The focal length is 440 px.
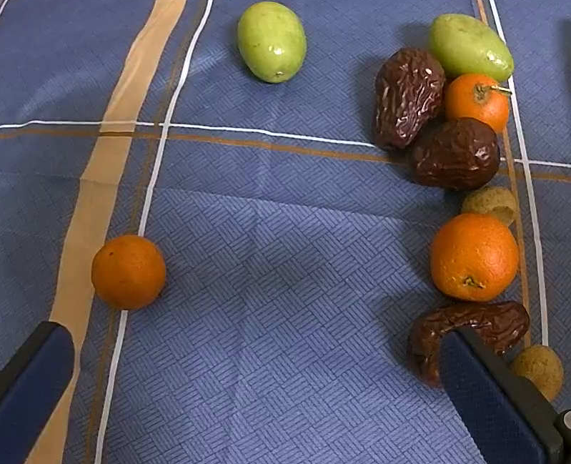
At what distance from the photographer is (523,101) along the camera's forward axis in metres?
0.22

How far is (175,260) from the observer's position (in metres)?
0.21

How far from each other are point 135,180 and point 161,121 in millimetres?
39

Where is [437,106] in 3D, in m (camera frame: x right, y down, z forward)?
(0.078, -0.061, 0.205)

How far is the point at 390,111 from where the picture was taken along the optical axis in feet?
0.68

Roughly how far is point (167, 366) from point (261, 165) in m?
0.11

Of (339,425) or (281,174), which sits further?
(281,174)

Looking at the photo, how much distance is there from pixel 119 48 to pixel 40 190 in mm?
115

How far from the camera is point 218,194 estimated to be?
0.22 metres

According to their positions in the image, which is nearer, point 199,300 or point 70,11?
point 199,300

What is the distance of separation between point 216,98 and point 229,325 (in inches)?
5.13

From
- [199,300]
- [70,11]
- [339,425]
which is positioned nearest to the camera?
[339,425]

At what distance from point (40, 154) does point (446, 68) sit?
25.0cm

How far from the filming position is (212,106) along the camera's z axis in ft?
0.79

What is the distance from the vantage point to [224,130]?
23.4cm

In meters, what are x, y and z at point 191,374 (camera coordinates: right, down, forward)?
(-0.041, 0.065, 0.187)

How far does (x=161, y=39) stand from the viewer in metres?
0.27

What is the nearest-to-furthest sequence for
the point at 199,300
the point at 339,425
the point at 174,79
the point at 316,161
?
the point at 339,425 → the point at 199,300 → the point at 316,161 → the point at 174,79

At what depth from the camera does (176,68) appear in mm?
256

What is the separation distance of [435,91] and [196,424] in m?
0.19

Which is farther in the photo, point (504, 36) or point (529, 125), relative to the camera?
point (504, 36)

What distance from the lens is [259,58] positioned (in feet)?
0.73

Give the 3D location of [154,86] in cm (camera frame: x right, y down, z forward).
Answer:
(-8.1, -8.9, 25.2)
